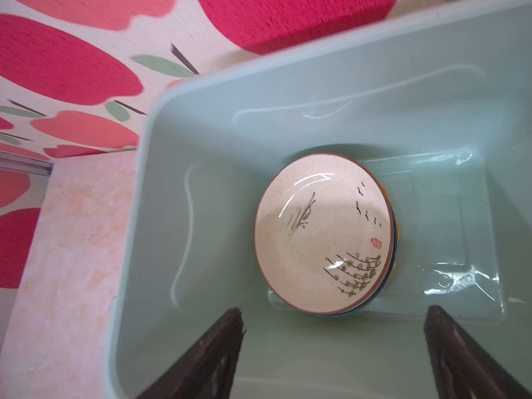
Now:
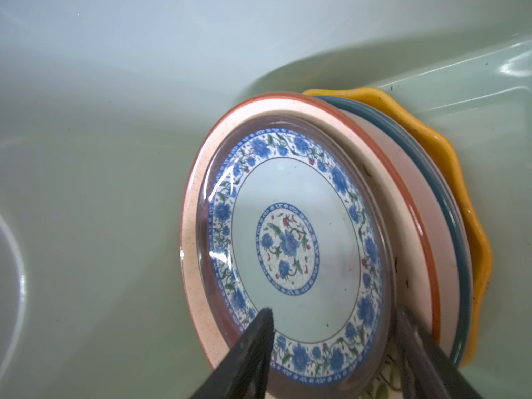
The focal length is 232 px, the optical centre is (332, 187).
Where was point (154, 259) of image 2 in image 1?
[232, 236]
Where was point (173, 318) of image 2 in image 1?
[234, 275]
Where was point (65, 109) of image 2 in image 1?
[218, 152]
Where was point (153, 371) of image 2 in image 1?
[224, 303]
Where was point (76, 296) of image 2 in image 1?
[205, 245]
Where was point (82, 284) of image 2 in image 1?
[208, 239]
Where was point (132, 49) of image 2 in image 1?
[263, 134]
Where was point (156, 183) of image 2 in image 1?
[238, 194]
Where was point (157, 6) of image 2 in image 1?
[292, 127]
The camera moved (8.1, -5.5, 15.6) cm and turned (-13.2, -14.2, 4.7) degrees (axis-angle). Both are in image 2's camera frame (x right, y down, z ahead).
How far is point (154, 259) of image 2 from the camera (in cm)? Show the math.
Match in image 1: (232, 236)
Lens distortion: small
Without the rotation = (232, 236) rotated by (13.2, 14.2, -4.7) degrees = (298, 185)
Shift in x = 298 − 154 = 144 px
Pixels from centre = 298 − 332 = -34 px
Depth = (focal length × move right − pixels from centre × move ahead) / shift = (232 × 8.1 − (-34) × 15.6) / 144 = (1879.2 − (-530.4)) / 144 = 2409.6 / 144 = 16.7 cm
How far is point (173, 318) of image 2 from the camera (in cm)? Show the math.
Match in image 1: (234, 275)
Lens distortion: small, but non-square pixels can throw off triangulation
Depth ≈ 17.7 cm
